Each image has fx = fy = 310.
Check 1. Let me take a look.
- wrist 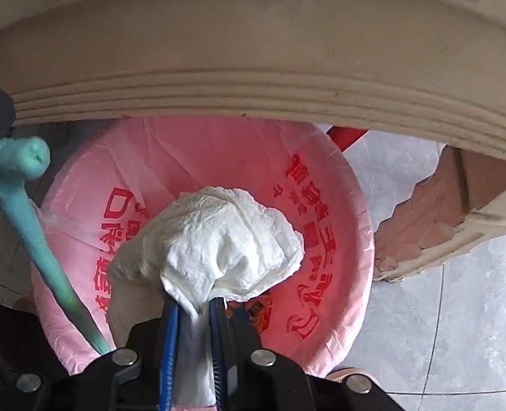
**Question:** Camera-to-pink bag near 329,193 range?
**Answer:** 9.1 inches

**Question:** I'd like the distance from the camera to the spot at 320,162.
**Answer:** 9.1 inches

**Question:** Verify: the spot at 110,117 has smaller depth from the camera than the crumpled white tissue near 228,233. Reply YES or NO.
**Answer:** NO

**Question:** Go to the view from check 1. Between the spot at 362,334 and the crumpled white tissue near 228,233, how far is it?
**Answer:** 15.3 inches

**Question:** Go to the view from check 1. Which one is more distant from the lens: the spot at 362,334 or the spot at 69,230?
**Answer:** The spot at 362,334

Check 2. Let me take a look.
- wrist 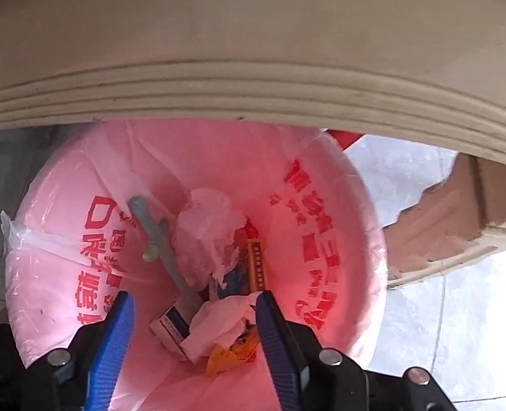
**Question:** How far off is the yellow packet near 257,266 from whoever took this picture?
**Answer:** 13.4 inches

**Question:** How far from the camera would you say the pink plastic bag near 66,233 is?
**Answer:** 8.9 inches

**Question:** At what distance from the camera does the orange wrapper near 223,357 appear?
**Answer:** 11.3 inches

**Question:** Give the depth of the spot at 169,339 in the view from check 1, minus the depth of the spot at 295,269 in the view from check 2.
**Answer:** -8.2 inches

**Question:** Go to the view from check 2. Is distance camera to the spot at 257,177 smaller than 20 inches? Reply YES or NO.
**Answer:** YES

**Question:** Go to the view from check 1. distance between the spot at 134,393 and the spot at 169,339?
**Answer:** 0.9 inches

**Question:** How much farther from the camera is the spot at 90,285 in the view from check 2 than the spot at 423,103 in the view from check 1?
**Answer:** 5.7 inches

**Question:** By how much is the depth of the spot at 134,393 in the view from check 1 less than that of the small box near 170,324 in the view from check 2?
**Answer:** 10.8 inches

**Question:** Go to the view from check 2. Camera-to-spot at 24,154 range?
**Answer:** 21.1 inches

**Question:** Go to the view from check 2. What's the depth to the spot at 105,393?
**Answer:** 2.8 inches

